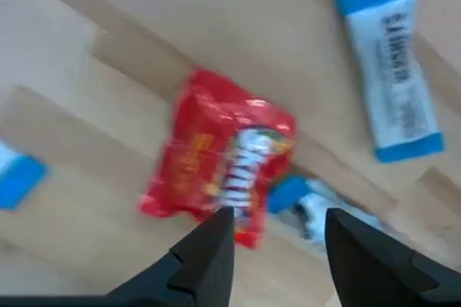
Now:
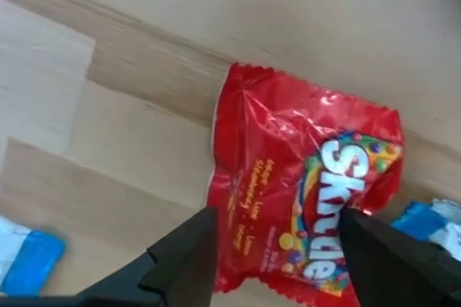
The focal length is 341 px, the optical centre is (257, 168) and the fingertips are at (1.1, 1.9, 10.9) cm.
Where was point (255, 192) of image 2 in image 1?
[196, 154]
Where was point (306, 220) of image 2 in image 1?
[227, 178]
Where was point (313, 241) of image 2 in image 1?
[229, 192]
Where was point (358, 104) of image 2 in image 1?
[273, 110]
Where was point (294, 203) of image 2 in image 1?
[220, 165]
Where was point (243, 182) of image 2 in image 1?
[188, 146]
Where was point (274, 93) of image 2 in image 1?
[220, 92]
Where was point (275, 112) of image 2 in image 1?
[217, 104]
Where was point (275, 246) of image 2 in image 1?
[204, 192]
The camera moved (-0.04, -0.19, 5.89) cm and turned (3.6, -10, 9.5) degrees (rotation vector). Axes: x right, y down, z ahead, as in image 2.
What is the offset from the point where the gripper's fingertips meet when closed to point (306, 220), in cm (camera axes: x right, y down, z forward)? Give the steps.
Same point in image 1: (227, 178)
Lens distortion: small, but the point shifts too little to triangulate reliably
Depth: about 10.7 cm
Right of the camera = (x - centre x) * depth / focal length = (306 - 257) * 10.7 / 341 = 1.5 cm
Down from the camera = (y - centre y) * depth / focal length = (220 - 168) * 10.7 / 341 = 1.6 cm
Offset = (right, down, depth) - fingertips = (1.5, 1.6, 10.7) - (1.1, 1.9, 10.9) = (0.4, -0.3, -0.2) cm
Is that point where the fingertips would close? yes
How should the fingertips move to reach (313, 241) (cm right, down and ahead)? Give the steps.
Same point in image 1: (229, 192)
Lens distortion: small
Without the rotation = (229, 192) rotated by (-3.6, 10, -9.5) degrees = (295, 213)
Shift in y = 213 - 241 = -28 px
Pixels from centre = 213 - 168 = 45 px
Depth = (focal length * move down - pixels from centre * move ahead) / shift = (341 * (-0.19) - 45 * 5.89) / (-28) = (-64.79 - 265.05) / (-28) = -329.84 / (-28) = 11.8 cm
Right of the camera = (x - centre x) * depth / focal length = (313 - 257) * 11.8 / 341 = 1.9 cm
Down from the camera = (y - centre y) * depth / focal length = (241 - 168) * 11.8 / 341 = 2.5 cm
Offset = (right, down, depth) - fingertips = (1.9, 2.5, 11.8) - (1.1, 1.9, 10.9) = (0.8, 0.6, 0.9) cm
Is that point where the fingertips would close? maybe
